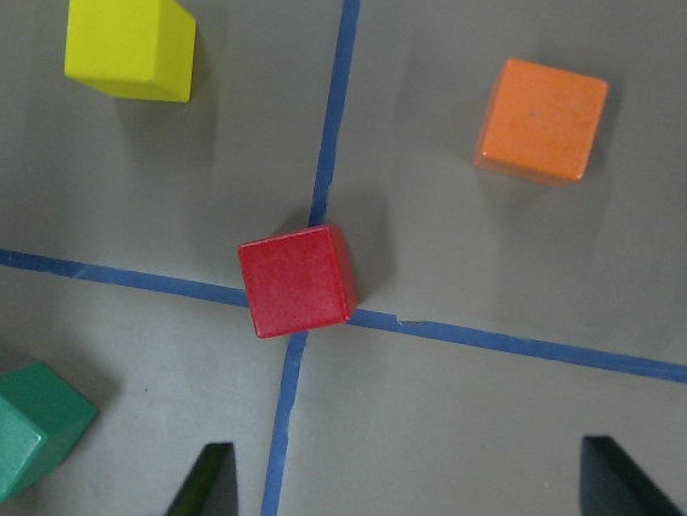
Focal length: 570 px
Taking depth into account, what's the distance between the bench at x=494, y=455 and the blue tape lines at x=458, y=334 in inches? Number only. Answer: 2.8
Taking depth into account, what's the distance between the surface at x=405, y=210 and the surface at x=478, y=408 in inches? Number only. Answer: 4.7
Taking depth into account, what's the distance between the surface at x=259, y=226 and the surface at x=291, y=99 in inches? Number only. Answer: 3.0
